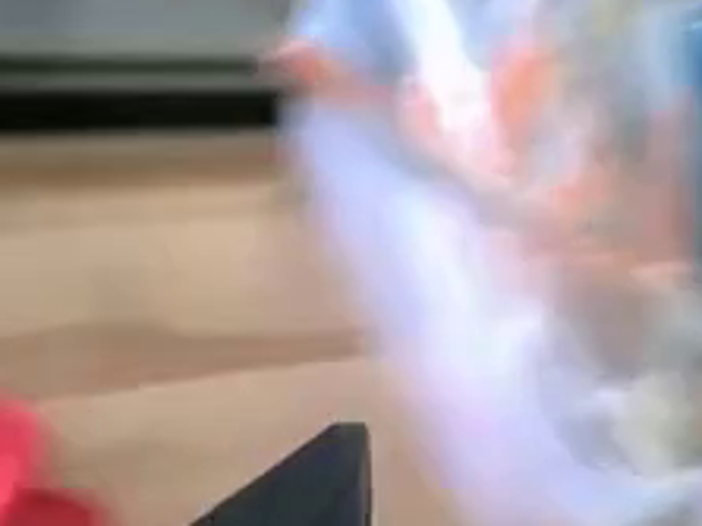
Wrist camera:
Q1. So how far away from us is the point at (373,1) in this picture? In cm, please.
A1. Around 29.8 cm.

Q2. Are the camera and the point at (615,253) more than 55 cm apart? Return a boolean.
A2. False

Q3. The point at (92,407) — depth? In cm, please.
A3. Around 27.0 cm.

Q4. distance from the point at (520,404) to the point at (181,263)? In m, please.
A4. Around 0.116 m.

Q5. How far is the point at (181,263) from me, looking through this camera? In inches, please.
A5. Around 12.2 in.

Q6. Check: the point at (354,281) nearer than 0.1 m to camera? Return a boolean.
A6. False

